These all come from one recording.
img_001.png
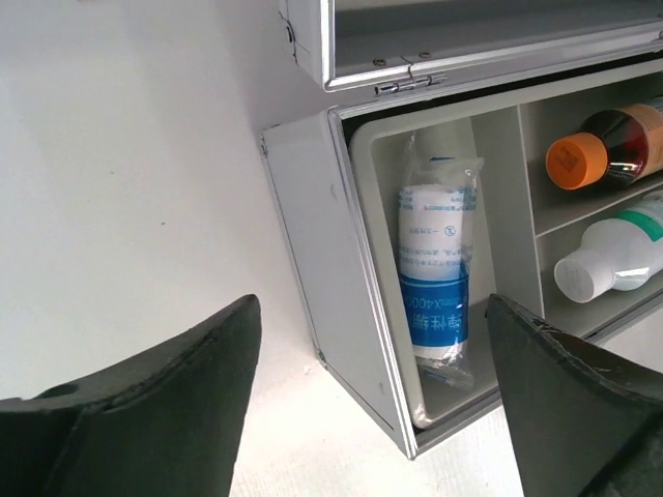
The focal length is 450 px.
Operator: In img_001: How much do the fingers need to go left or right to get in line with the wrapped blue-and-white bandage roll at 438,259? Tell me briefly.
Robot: 0.028 m right, approximately.
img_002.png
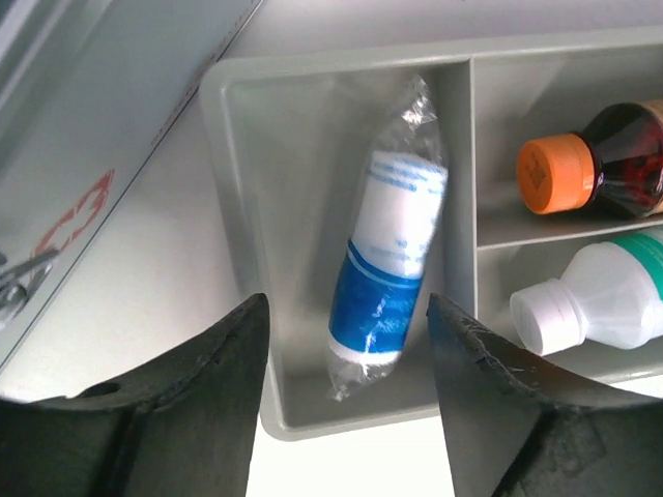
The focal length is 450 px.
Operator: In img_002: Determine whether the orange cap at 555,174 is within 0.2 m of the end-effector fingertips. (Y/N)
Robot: Y.
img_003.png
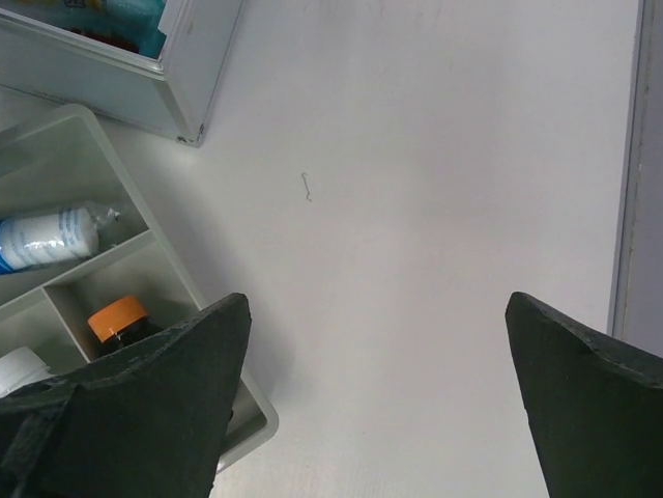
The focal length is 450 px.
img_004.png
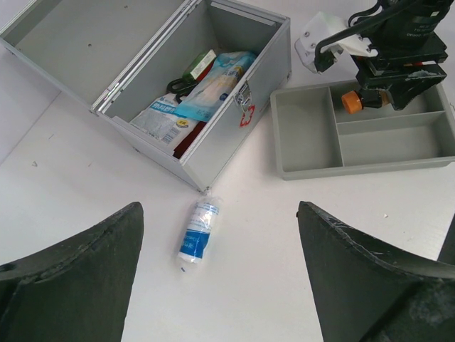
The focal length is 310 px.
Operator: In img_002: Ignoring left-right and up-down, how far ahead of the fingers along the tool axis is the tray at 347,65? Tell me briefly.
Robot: Roughly 0.053 m ahead of the tips.
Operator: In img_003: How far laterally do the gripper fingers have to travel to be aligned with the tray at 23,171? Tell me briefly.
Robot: For the tray at 23,171: 0.227 m left.
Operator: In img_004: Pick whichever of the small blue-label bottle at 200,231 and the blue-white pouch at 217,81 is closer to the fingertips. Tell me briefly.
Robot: The small blue-label bottle is nearer.
